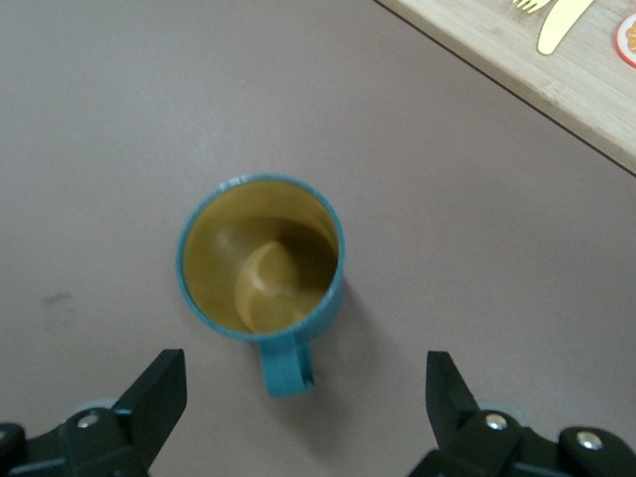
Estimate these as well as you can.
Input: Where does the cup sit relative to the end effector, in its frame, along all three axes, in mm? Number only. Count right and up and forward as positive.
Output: (-40, 28, 140)
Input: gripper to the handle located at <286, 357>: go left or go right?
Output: left
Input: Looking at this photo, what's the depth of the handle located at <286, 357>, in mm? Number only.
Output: 199
